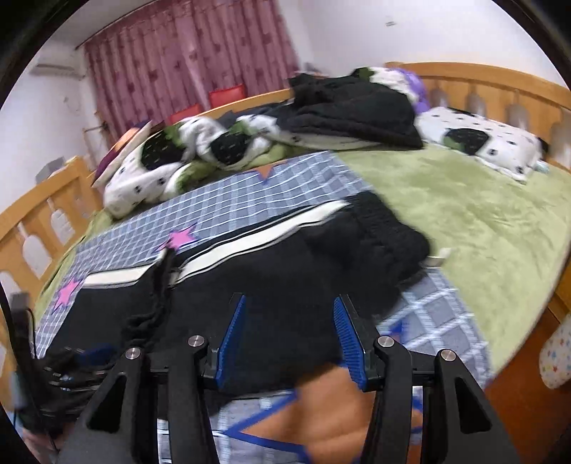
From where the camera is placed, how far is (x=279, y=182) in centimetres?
54.7

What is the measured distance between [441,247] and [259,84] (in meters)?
2.53

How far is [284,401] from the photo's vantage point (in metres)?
0.16

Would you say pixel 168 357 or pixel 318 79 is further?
pixel 318 79

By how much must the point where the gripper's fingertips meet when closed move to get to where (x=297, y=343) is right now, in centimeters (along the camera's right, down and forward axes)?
(0.7, 5.8, 6.2)

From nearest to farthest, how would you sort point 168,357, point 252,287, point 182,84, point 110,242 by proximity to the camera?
point 168,357 < point 252,287 < point 110,242 < point 182,84

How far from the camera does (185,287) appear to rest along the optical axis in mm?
295

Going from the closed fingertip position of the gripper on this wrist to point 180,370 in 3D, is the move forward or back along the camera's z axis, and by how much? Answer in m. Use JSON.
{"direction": "back", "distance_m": 0.072}

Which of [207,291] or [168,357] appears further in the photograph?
[207,291]

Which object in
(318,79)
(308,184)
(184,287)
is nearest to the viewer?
(184,287)

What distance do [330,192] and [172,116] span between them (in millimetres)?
2229

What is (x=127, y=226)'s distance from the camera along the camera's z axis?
58.9 cm

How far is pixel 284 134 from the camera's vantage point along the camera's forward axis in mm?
703

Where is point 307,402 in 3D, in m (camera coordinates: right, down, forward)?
(0.016, 0.142, 0.159)

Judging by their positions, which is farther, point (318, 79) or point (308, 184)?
point (318, 79)

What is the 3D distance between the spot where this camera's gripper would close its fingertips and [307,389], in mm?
107

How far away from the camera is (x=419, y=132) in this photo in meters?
0.60

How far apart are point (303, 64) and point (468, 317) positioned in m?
2.68

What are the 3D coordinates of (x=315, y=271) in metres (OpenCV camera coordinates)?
(0.030, 0.033, 0.250)

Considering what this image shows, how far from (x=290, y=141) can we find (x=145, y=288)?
64.9cm

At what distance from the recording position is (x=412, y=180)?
43.6cm

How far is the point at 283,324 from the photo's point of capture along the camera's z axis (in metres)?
0.21

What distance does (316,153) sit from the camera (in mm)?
626

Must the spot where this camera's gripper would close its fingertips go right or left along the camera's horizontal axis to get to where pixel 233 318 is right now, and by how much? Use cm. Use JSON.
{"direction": "left", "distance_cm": 2.6}

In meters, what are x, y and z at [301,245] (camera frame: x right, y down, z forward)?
(0.015, 0.003, 0.290)

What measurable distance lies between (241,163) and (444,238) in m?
0.66

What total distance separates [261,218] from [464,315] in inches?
14.87
